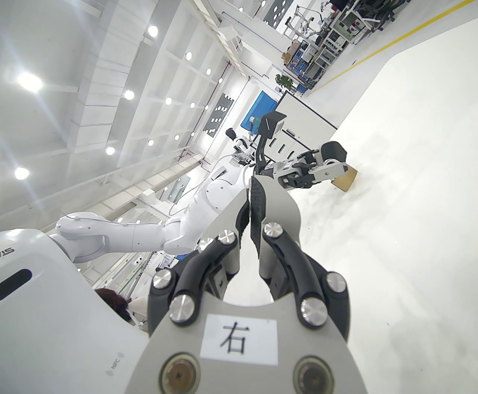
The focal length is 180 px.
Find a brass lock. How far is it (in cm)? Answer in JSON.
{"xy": [346, 180], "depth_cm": 32.1}
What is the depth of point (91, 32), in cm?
276.6
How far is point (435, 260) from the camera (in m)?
0.147
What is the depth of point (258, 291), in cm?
39.4
